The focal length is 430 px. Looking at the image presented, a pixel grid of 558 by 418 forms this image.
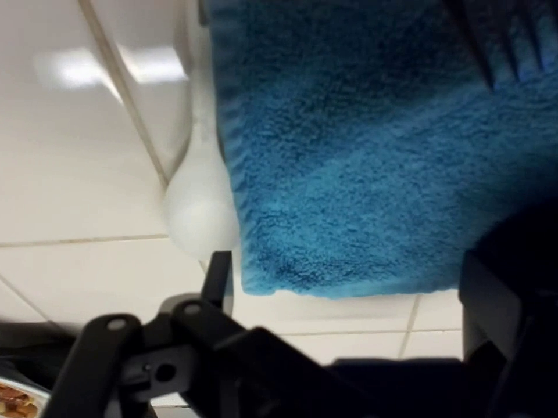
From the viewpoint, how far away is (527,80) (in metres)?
0.123

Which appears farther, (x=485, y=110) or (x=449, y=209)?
(x=449, y=209)

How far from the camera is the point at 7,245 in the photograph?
0.658ft

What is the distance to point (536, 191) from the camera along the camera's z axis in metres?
0.159

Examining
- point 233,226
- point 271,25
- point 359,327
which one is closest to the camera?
point 271,25

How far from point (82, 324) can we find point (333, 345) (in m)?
0.164

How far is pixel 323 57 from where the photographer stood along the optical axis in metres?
0.122

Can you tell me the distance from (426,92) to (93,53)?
0.320ft

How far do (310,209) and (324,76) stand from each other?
0.199 feet

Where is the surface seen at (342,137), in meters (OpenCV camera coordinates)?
(0.021, -0.023, 0.141)

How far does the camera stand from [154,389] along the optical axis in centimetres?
11.3

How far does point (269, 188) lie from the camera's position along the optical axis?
160 mm

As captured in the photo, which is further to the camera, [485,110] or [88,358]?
[485,110]

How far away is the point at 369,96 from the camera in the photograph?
129 millimetres

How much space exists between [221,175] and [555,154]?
4.56 inches

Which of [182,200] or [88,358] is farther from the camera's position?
[182,200]

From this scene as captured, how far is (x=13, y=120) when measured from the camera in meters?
0.142

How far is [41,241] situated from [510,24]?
20.2 centimetres

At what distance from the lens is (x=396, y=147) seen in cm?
14.5

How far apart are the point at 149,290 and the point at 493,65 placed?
192mm

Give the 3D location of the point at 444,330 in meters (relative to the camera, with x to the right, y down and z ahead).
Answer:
(0.101, 0.074, 0.263)

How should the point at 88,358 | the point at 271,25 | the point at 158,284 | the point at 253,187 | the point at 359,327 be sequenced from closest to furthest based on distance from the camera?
the point at 88,358, the point at 271,25, the point at 253,187, the point at 158,284, the point at 359,327

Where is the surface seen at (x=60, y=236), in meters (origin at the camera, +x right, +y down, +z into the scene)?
(-0.101, 0.013, 0.195)
